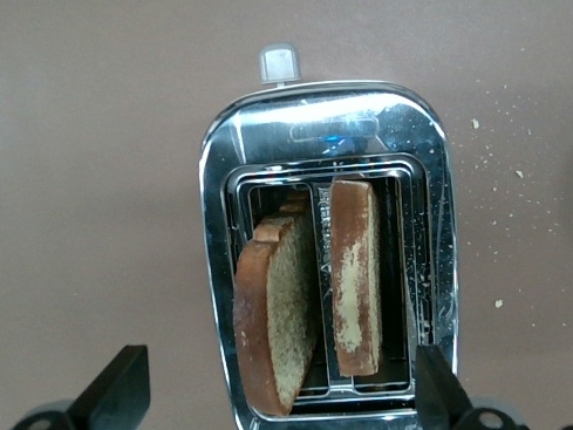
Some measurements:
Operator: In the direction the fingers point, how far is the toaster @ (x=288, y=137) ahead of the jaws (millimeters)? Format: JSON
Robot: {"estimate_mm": 103}
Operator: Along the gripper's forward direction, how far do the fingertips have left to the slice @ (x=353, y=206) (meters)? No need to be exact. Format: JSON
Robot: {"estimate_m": 0.06}
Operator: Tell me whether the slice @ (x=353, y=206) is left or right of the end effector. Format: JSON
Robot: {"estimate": "right"}
